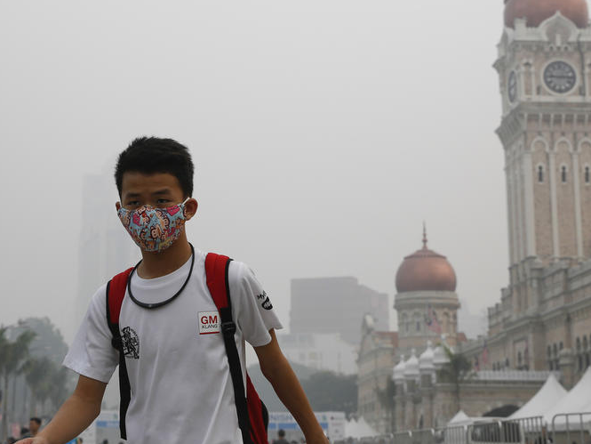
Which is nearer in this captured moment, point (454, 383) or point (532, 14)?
point (454, 383)

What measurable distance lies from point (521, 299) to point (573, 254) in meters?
4.55

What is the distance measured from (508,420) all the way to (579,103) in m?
55.4

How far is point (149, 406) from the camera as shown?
11.4 ft

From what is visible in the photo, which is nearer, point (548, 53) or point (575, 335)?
point (575, 335)

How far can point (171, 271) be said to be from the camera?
3612 millimetres

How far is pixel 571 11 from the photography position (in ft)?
223

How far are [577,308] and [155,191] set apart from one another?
5114 cm

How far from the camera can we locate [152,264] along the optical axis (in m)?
3.62

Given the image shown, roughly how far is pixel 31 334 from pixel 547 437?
58791 millimetres

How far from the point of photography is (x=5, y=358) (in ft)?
204

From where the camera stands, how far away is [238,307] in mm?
3556

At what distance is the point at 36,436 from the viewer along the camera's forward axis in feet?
11.2

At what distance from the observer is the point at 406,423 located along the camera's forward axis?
63624 mm

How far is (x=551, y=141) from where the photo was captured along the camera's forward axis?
6545 cm

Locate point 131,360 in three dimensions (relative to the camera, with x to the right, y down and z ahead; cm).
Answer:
(-53, 44, 357)

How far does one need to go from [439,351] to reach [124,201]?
59.9m

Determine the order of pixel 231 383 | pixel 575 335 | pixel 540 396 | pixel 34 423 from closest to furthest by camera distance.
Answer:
pixel 231 383, pixel 34 423, pixel 540 396, pixel 575 335

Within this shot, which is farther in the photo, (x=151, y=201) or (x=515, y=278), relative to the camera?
(x=515, y=278)

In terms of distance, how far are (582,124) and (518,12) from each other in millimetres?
8363

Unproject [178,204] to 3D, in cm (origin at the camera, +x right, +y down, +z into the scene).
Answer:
(-38, -6, 360)

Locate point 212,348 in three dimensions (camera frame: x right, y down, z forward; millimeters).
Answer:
(-260, 397, 3491)

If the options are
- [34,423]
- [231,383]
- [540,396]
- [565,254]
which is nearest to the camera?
[231,383]
